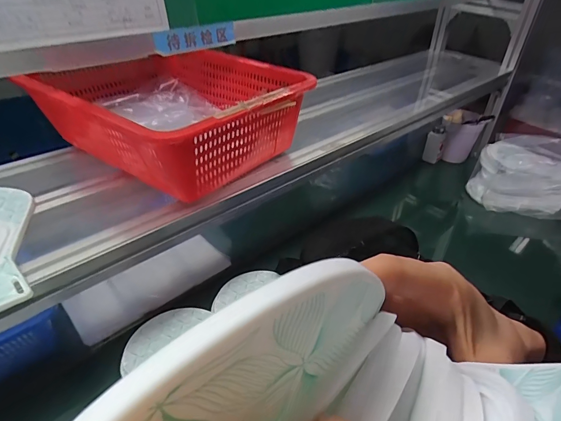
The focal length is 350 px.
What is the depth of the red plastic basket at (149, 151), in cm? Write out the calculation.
Opposite edges: (36, 106), (316, 78)
True span ≈ 44.7 cm
Span in pixels = √((316 - 36)² + (106 - 78)²) = 281 px
Distance = focal length · true span / span in pixels = 350 · 44.7 / 281 = 55.7 cm
